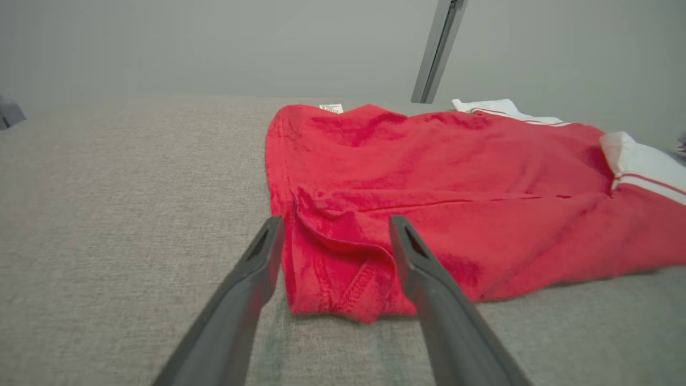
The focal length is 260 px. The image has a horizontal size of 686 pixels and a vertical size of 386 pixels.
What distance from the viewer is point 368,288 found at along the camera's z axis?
0.425ft

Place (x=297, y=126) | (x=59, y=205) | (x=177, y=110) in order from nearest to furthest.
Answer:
(x=59, y=205) < (x=297, y=126) < (x=177, y=110)

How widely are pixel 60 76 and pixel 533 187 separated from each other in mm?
870

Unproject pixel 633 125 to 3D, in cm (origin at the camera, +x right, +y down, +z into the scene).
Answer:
(94.7, -25.9, 81.3)

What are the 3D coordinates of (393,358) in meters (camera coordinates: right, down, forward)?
(0.023, 0.072, 0.122)

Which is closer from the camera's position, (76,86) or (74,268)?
(74,268)

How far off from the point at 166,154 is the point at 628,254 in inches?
13.84

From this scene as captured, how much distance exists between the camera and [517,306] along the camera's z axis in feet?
0.48

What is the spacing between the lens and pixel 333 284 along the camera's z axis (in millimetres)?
132

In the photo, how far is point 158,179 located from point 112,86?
577 millimetres

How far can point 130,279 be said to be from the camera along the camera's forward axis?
0.439 feet

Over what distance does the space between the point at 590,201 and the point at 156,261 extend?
0.28 m

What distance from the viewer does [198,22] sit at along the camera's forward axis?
0.51 meters

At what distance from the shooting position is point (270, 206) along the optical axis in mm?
180

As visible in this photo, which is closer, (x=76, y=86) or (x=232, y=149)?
(x=232, y=149)

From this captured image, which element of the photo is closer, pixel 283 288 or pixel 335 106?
pixel 283 288

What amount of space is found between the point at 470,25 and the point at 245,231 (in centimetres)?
70.1

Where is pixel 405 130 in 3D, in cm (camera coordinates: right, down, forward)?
(6.0, -7.2, 25.9)

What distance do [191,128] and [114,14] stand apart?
1.537 feet

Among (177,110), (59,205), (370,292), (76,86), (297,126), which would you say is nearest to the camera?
(370,292)

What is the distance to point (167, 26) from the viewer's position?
0.51 metres

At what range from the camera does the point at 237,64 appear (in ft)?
1.88

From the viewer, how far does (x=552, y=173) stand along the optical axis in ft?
0.78
